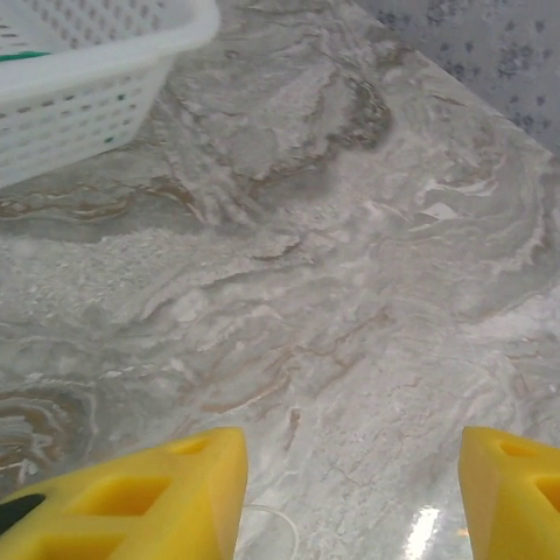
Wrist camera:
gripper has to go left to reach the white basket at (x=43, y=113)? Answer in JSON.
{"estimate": true}
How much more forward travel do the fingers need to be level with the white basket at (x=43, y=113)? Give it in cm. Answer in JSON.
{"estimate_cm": 15.8}
